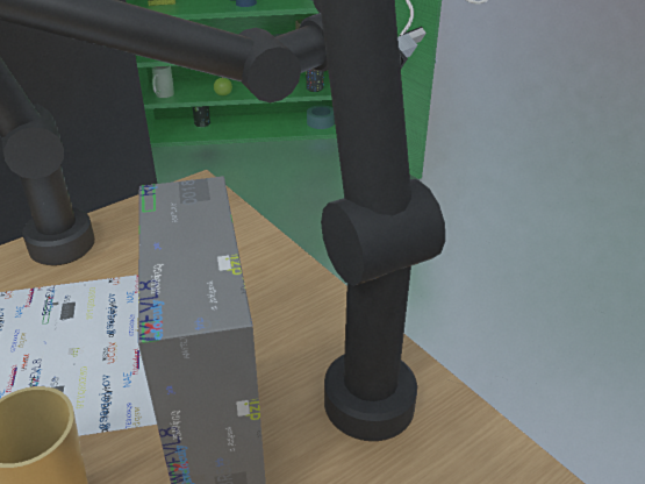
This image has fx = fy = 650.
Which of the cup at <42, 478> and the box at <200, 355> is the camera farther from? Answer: When the cup at <42, 478> and the box at <200, 355> are compared by camera distance, the farther is the cup.
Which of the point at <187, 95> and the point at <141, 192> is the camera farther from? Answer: When the point at <187, 95> and the point at <141, 192> are compared by camera distance, the farther is the point at <187, 95>.
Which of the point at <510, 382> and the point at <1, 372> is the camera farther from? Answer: When the point at <510, 382> and the point at <1, 372> are compared by camera distance, the farther is the point at <510, 382>.
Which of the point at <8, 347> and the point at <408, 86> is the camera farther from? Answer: When the point at <8, 347> and the point at <408, 86> are compared by camera distance, the farther is the point at <408, 86>.
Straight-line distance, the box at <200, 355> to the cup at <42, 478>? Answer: The straight-line distance between the box at <200, 355> and the cup at <42, 478> is 16.6 cm.
